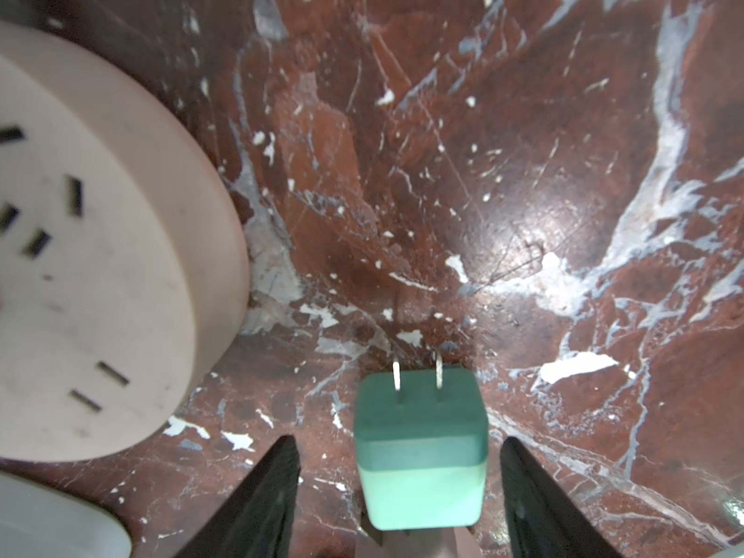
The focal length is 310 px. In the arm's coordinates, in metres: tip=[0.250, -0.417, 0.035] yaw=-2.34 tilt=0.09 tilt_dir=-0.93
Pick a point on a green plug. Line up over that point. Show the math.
Green plug: at (419, 454)
Where the gripper would land: (401, 459)
Gap right in the picture ≈ 0.006 m
Gap up in the picture ≈ 0.003 m
Picture right, in the arm's axes = (cos(yaw), sin(yaw)) = (cos(-2.34), sin(-2.34)) = (-0.696, -0.718)
Picture up, in the arm's axes = (-sin(yaw), cos(yaw)) = (0.718, -0.696)
Move = gap right * picture right + gap up * picture up = 0.006 * (-0.696, -0.718) + 0.003 * (0.718, -0.696) = (-0.002, -0.006) m
Target = tip + move = (0.250, -0.417) + (-0.002, -0.006) = (0.248, -0.423) m
Length of the move = sqrt((-0.002)^2 + (-0.006)^2) = 0.006 m
Lined up already (within 0.02 m)? 0.006 < 0.02, so yes
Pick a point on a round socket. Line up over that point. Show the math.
Round socket: at (81, 289)
Where the gripper would land: (401, 459)
Gap right in the picture ≈ -0.069 m
Gap up in the picture ≈ 0.054 m
Picture right, in the arm's axes = (cos(yaw), sin(yaw)) = (cos(-2.34), sin(-2.34)) = (-0.696, -0.718)
Picture up, in the arm's axes = (-sin(yaw), cos(yaw)) = (0.718, -0.696)
Move = gap right * picture right + gap up * picture up = -0.069 * (-0.696, -0.718) + 0.054 * (0.718, -0.696) = (0.087, 0.012) m
Target = tip + move = (0.250, -0.417) + (0.087, 0.012) = (0.337, -0.405) m
Length of the move = sqrt(0.087^2 + 0.012^2) = 0.088 m
Lined up already (within 0.02 m)? 0.088 >= 0.02, so no
